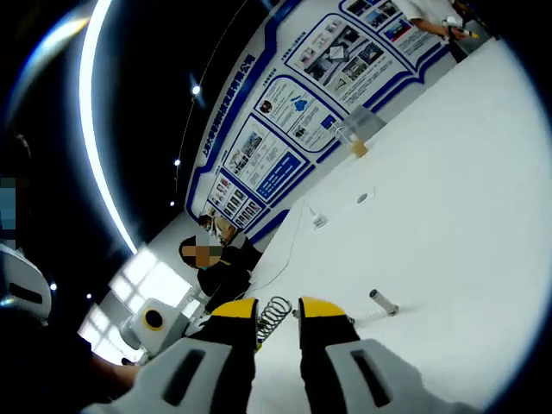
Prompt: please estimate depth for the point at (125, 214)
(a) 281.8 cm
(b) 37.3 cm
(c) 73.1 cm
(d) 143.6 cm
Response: a

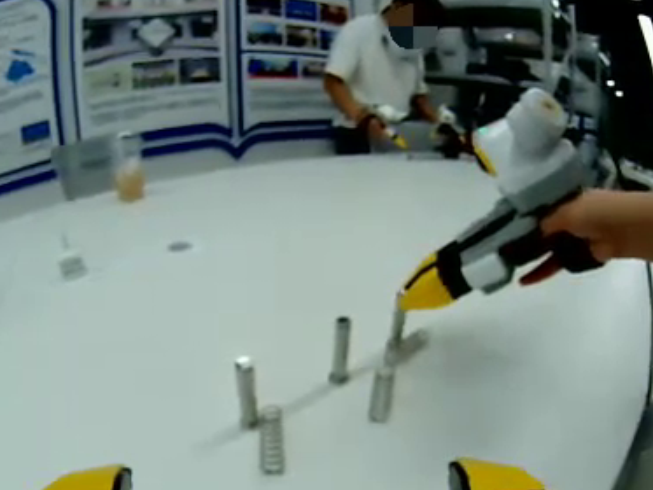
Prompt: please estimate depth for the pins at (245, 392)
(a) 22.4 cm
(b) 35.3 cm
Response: a

